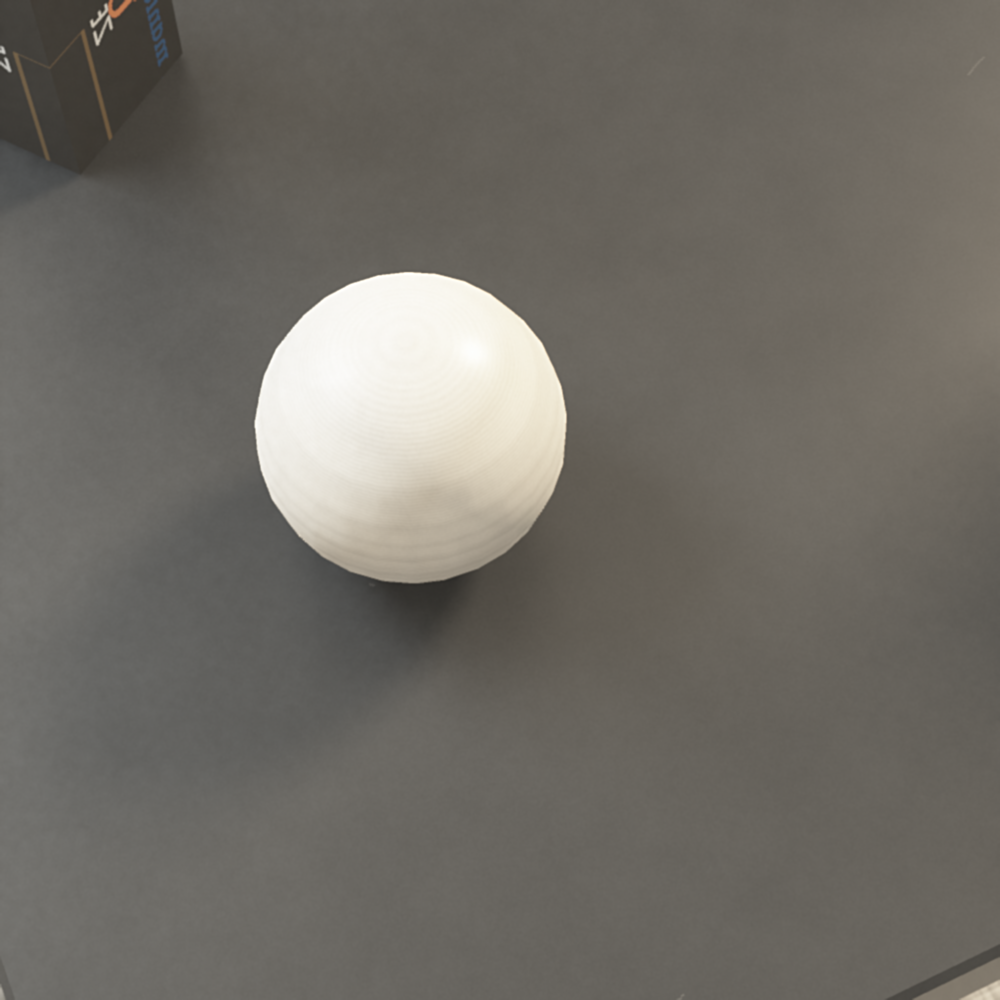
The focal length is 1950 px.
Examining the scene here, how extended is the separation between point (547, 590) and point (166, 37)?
0.18 metres

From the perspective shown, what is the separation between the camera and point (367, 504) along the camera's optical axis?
39.4 cm

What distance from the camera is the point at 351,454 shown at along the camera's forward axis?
39.0 cm

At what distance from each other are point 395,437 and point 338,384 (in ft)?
0.05

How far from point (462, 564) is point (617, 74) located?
0.17 m

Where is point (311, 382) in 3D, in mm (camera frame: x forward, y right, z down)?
(396, -38, -24)

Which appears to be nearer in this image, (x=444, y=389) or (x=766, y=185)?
(x=444, y=389)

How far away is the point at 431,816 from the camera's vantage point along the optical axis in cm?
41.3

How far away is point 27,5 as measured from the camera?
0.45 meters

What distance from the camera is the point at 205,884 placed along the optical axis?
1.329ft

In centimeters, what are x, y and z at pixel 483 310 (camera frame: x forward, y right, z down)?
(40.4, -0.3, -3.9)

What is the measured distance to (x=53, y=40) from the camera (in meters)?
0.46

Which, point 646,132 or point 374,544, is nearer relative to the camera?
point 374,544

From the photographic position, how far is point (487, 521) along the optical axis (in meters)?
0.40

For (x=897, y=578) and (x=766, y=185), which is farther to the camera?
(x=766, y=185)

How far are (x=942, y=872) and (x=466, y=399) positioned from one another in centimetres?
14.0

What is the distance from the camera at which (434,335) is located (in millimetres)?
394
